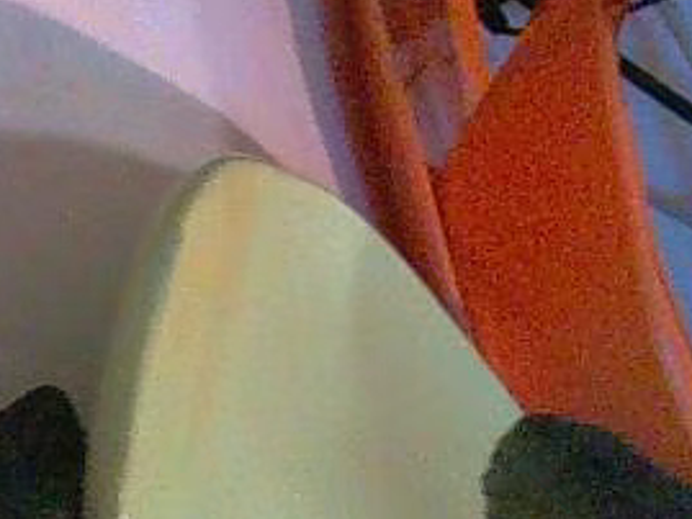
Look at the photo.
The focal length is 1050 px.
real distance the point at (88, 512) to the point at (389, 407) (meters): 0.098
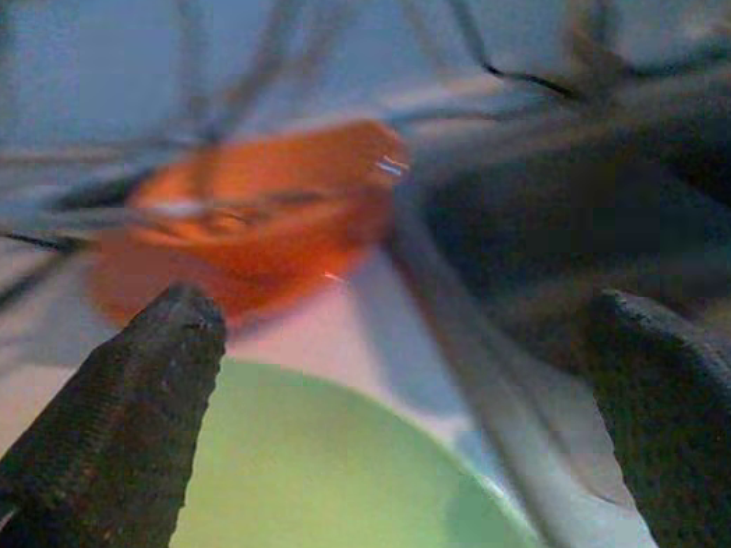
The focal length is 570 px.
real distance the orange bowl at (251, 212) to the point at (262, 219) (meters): 0.012
